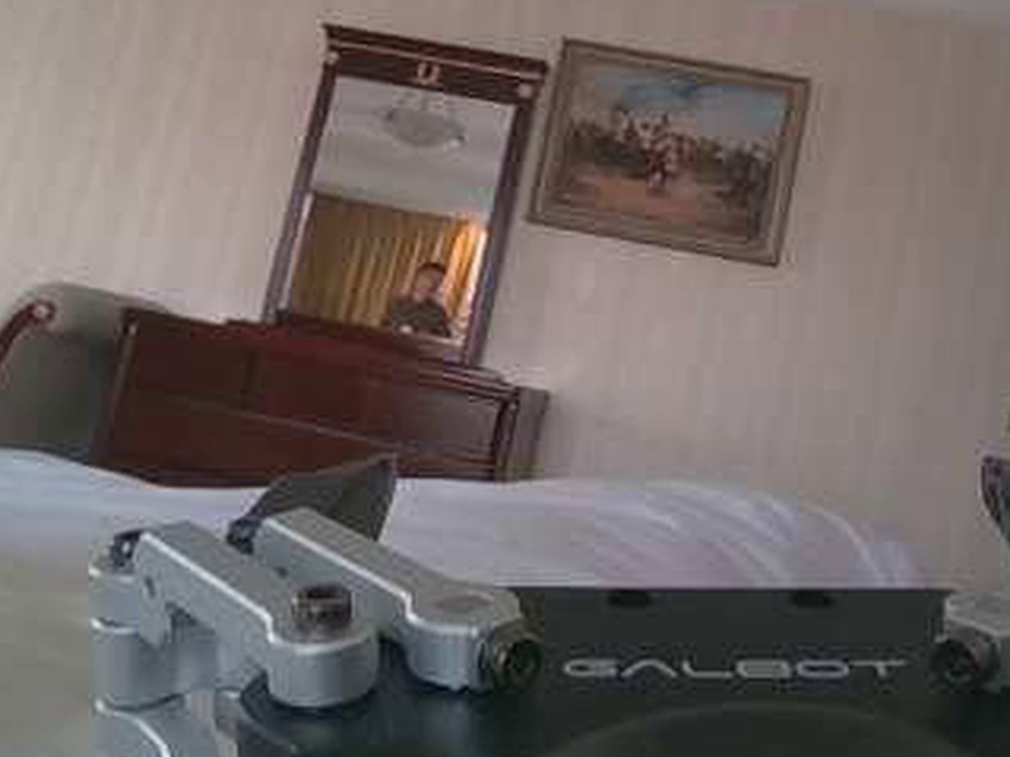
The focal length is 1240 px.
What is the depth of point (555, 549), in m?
1.134
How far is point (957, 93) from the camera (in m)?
3.874
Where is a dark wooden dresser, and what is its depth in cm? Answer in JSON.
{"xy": [220, 407], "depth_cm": 340.9}
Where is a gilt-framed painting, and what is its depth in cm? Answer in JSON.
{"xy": [669, 153], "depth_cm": 390.9}
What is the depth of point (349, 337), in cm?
386.8
